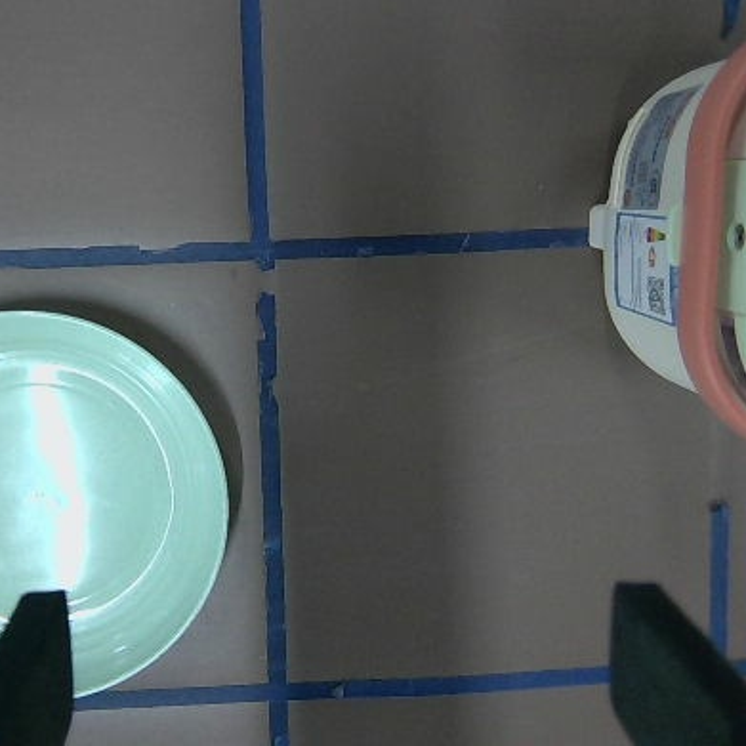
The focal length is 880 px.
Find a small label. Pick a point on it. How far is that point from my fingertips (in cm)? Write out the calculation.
Where the fingertips would meet: pixel (332, 608), depth ≈ 16.0 cm
Small label: pixel (647, 159), depth ≈ 37.9 cm
Ahead = object depth - fingertip depth = 37.9 - 16.0 = 21.9 cm
Right of the fingertips ≈ 15.1 cm
Down from the fingertips ≈ -11.3 cm
Straight-line distance = sqrt(ahead^2 + right^2 + down^2) = sqrt(21.9^2 + 15.1^2 + (-11.3)^2) = 28.9 cm
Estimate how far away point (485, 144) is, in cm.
45.7
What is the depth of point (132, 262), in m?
0.46
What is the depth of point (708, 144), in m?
0.31
